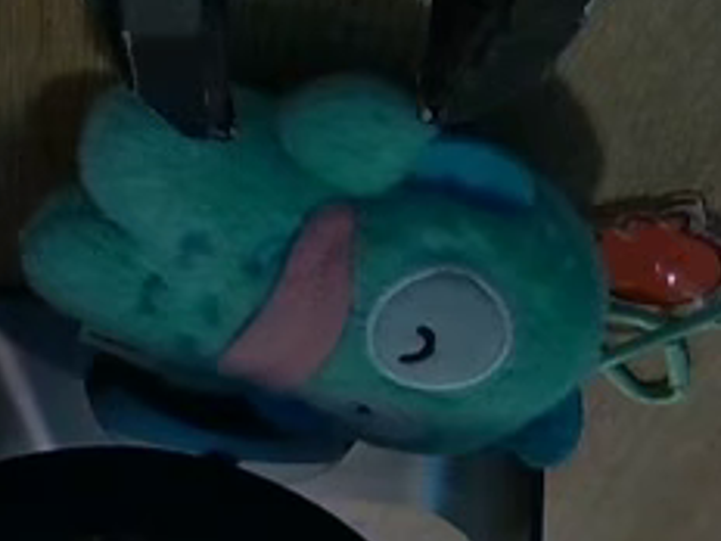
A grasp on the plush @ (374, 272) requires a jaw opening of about 9.1 centimetres.
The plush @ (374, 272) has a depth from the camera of 19.8 centimetres.
